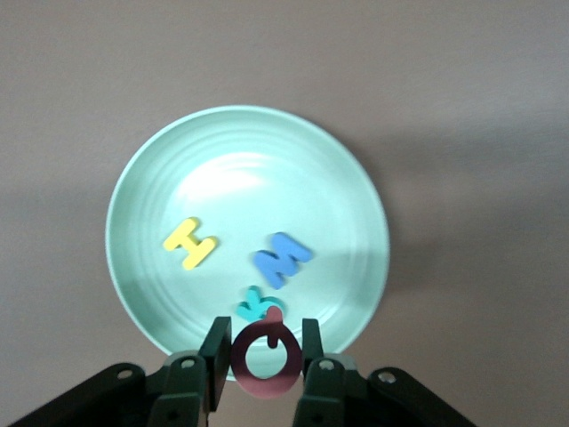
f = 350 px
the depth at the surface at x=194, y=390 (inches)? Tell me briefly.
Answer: Measured from the camera, the surface at x=194, y=390 is 3.8 in away.
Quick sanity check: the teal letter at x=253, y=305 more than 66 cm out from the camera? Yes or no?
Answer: no
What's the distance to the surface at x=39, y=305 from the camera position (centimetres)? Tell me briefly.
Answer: The z-distance from the camera to the surface at x=39, y=305 is 29.1 cm.
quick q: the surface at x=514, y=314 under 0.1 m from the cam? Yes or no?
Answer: no
